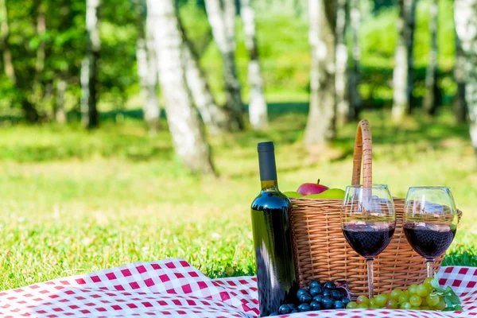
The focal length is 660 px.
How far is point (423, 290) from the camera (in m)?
2.916
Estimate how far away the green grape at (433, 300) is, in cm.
294.7
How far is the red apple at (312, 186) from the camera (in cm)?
343.8
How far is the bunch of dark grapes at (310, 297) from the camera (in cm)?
304.1
